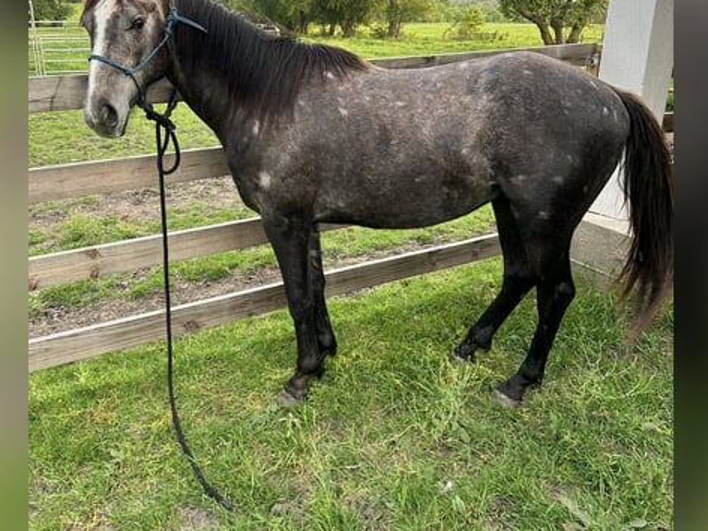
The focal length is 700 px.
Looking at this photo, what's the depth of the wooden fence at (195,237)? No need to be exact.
The camera is 261 centimetres from the wooden fence at (195,237).
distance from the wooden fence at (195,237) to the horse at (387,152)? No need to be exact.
Around 82 centimetres.
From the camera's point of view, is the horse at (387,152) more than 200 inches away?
No
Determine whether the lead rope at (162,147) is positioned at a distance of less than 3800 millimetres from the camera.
Yes
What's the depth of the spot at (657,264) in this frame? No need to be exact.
It's about 246 centimetres away.
